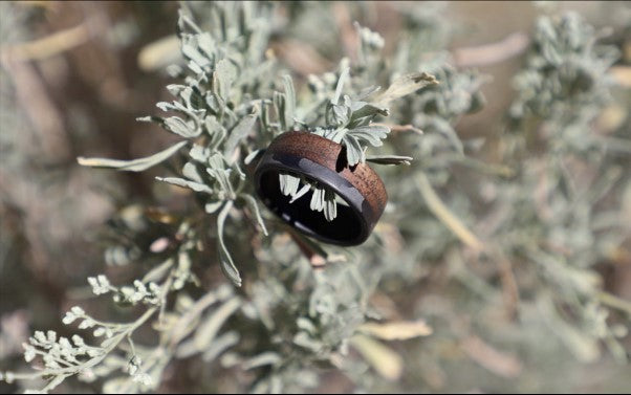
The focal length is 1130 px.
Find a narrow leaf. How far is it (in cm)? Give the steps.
Pixel: (133, 162)
Edges: (79, 163), (186, 144)
Size in the image = √((186 − 79)² + (163 − 144)²) = 109 px
Real size ≈ 1.9 cm
Depth = focal length × real size ÷ size in the image = 1130 × 1.9 ÷ 109 = 19.7 cm
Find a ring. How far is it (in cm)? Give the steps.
Pixel: (329, 176)
Edges: (265, 152), (376, 222)
Size in the image = √((376 − 265)² + (222 − 152)²) = 131 px
Real size ≈ 2.1 cm
Depth = focal length × real size ÷ size in the image = 1130 × 2.1 ÷ 131 = 18.1 cm
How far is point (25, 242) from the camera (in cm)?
26.4
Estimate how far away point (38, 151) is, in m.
0.280
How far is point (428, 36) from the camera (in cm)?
25.3
